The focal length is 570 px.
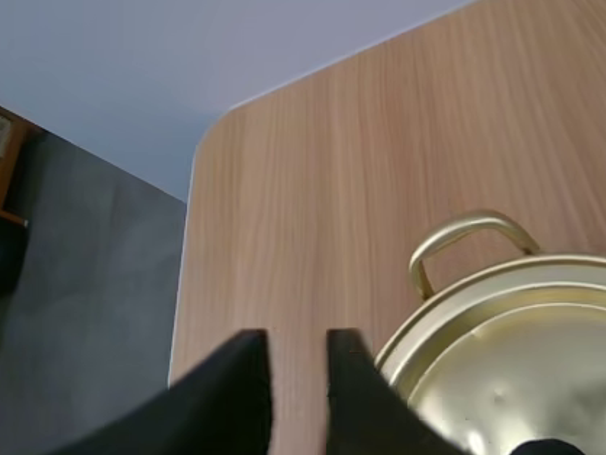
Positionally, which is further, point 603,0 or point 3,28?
point 3,28

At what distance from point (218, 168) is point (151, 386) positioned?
1.191 m

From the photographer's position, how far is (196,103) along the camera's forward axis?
1.631 ft

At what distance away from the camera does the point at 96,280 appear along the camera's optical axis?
1.851 meters

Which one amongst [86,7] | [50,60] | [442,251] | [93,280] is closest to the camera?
[442,251]

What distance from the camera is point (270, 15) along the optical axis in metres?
0.407

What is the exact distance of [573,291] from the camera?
0.205 meters

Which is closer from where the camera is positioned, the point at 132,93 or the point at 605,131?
the point at 605,131

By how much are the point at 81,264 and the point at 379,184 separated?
1753 mm

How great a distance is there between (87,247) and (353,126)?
5.661 feet

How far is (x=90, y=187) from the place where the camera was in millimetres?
2104

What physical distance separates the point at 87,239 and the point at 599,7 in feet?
6.181

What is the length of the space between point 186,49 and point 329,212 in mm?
173

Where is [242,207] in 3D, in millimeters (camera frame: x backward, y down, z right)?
(-441, -15, -45)

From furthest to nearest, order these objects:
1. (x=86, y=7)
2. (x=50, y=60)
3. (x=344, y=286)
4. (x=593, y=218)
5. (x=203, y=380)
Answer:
(x=50, y=60), (x=86, y=7), (x=344, y=286), (x=593, y=218), (x=203, y=380)

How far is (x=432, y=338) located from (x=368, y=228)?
0.138 m

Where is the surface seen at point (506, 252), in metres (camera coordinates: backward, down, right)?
(-0.303, 0.014, 0.113)

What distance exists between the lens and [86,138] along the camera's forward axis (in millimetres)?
542

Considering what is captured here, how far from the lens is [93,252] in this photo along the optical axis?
192.2 centimetres

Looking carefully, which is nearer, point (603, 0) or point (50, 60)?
point (603, 0)

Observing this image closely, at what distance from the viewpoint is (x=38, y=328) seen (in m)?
1.935

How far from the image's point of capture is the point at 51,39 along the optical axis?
1.415 feet

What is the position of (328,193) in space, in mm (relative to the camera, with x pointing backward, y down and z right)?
(-396, -24, 19)
